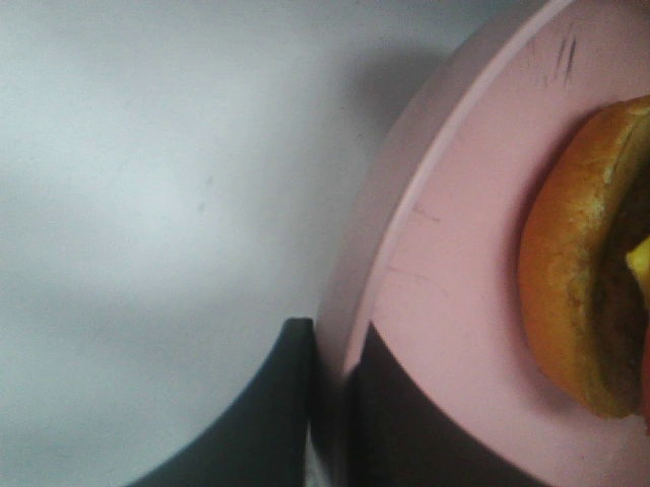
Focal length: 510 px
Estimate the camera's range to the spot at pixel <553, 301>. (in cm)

Roughly 13.8 centimetres

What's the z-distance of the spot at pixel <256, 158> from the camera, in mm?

Roughly 190 millimetres

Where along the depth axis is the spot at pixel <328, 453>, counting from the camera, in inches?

Roughly 3.6 inches

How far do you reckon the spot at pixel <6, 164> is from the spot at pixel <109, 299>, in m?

Roughly 0.054 metres

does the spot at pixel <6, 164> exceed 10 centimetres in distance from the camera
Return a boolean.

True

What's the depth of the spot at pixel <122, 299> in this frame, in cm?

Roughly 17.7 centimetres

